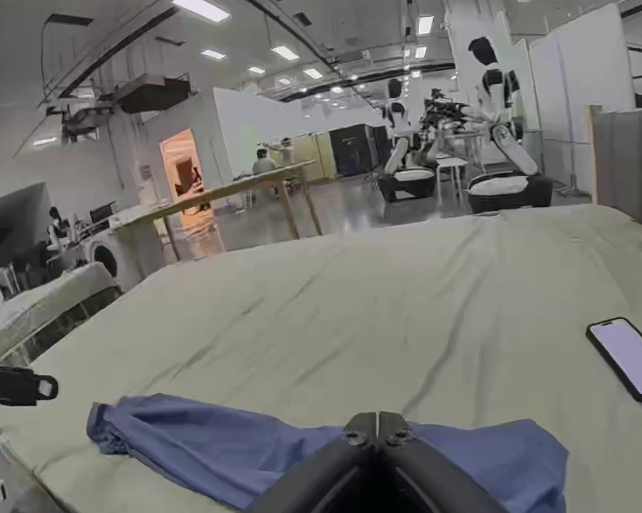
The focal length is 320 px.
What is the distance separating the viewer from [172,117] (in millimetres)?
7061

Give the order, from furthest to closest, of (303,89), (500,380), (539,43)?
1. (303,89)
2. (539,43)
3. (500,380)

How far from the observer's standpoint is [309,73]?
8.032m

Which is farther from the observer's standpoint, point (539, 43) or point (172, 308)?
point (539, 43)

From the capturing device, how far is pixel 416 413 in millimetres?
328

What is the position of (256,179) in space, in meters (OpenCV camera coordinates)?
(-0.438, -0.514, 2.078)

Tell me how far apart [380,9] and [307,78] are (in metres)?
2.844

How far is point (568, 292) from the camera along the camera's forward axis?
44.6 cm

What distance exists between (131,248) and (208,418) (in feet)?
8.996

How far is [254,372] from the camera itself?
1.634ft

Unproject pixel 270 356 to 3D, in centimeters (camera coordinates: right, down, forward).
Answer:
(-9.1, 17.1, 53.3)

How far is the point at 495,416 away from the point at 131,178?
8.704 m

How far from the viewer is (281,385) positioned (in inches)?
17.63

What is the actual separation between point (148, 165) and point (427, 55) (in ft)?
25.780

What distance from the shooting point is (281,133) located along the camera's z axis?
8580mm

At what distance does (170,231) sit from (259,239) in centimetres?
121.5

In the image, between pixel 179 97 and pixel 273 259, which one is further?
pixel 179 97

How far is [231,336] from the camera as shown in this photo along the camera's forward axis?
63.9 centimetres

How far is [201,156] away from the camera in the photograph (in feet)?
23.764

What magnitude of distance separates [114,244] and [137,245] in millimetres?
231

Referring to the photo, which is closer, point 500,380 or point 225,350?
point 500,380

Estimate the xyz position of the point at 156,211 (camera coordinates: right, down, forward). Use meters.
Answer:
(-1.307, -0.364, 2.317)

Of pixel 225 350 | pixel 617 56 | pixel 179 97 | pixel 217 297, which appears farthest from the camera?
pixel 179 97
